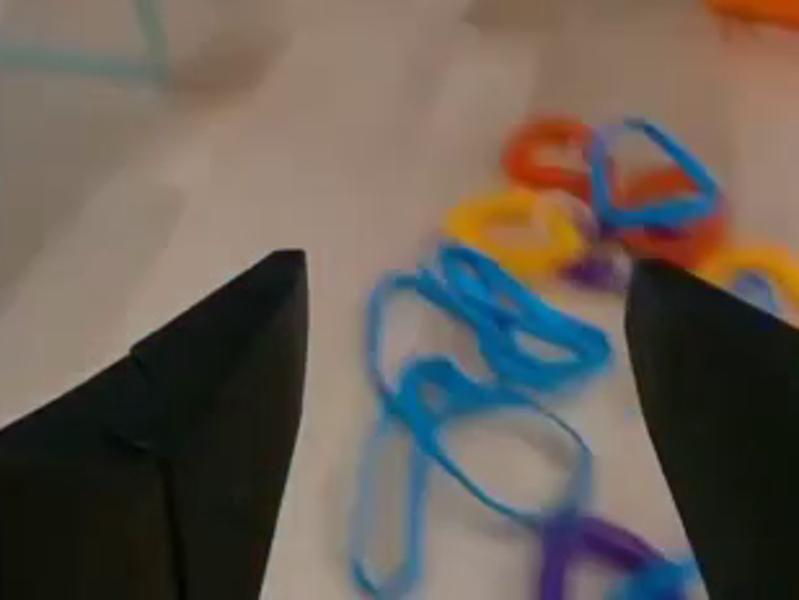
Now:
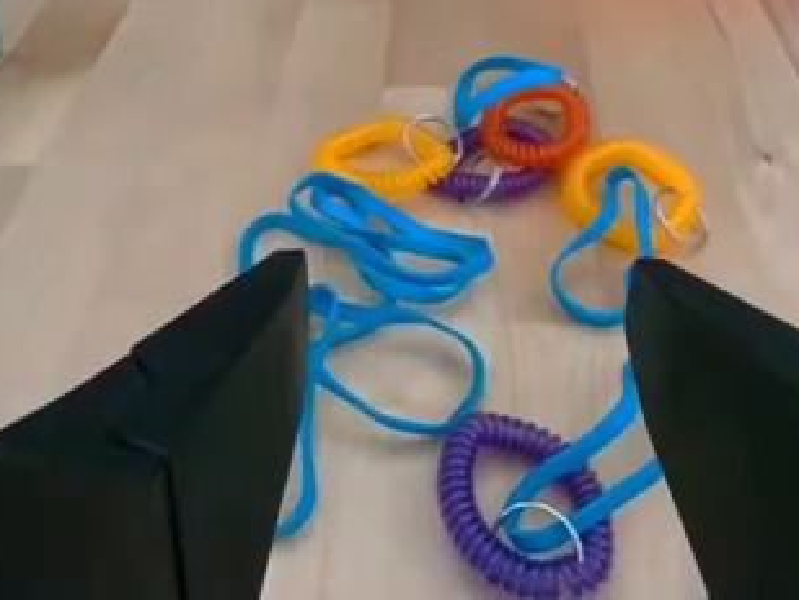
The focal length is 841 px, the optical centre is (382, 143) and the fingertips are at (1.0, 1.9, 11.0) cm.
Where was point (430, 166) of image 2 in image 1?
[561, 248]
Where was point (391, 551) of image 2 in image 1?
out of view
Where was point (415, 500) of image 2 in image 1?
[512, 588]
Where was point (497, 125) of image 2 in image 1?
[632, 211]
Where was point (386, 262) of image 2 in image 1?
[506, 341]
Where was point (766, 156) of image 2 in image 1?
out of view
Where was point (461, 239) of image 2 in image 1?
[582, 327]
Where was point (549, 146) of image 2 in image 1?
[683, 241]
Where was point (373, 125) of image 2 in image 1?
[509, 196]
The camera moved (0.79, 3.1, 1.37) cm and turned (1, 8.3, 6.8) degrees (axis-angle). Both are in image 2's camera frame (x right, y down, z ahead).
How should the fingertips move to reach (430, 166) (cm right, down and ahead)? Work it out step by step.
Match in image 1: (561, 248)
Lens distortion: small
Corrected for the turn = (561, 248) rotated by (-1, -8.3, -6.8) degrees = (449, 246)
Parallax in y = 246 - 166 = 80 px
Pixels from centre = 246 - 143 = 103 px
Depth = (focal length * move down - pixels from centre * move ahead) / parallax = (841 * 3.1 - 103 * 1.37) / 80 = (2607.1 - 141.11) / 80 = 2465.99 / 80 = 30.8 cm
Right of the camera = (x - centre x) * depth / focal length = (430 - 382) * 30.8 / 841 = 1.8 cm
Down from the camera = (y - centre y) * depth / focal length = (166 - 143) * 30.8 / 841 = 0.8 cm
From the fingertips = (right, down, depth) - fingertips = (1.8, 0.8, 30.8) - (1.0, 1.9, 11.0) = (0.8, -1.1, 19.8) cm
If I closed now, would that point be between the fingertips? no
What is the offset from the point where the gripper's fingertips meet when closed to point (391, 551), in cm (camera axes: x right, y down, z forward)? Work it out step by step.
Match in image 1: out of view, so can't triangulate
Depth ~ 21.2 cm
Right of the camera = (x - centre x) * depth / focal length = (391 - 382) * 21.2 / 841 = 0.2 cm
Down from the camera = (y - centre y) * depth / focal length = (551 - 143) * 21.2 / 841 = 10.3 cm
From the fingertips = (right, down, depth) - fingertips = (0.2, 10.3, 21.2) - (1.0, 1.9, 11.0) = (-0.8, 8.4, 10.2) cm
If I closed now, would that point be between the fingertips? no
